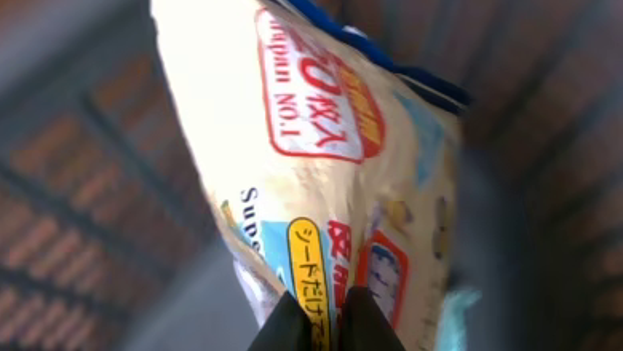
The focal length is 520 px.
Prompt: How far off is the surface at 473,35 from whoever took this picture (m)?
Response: 0.304m

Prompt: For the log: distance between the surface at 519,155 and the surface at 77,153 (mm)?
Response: 280mm

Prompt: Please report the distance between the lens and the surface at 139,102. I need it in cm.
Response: 21.2cm

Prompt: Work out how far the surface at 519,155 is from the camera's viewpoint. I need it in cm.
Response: 35.6cm

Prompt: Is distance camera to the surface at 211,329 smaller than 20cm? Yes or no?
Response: no

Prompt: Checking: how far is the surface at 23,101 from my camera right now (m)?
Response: 0.168m

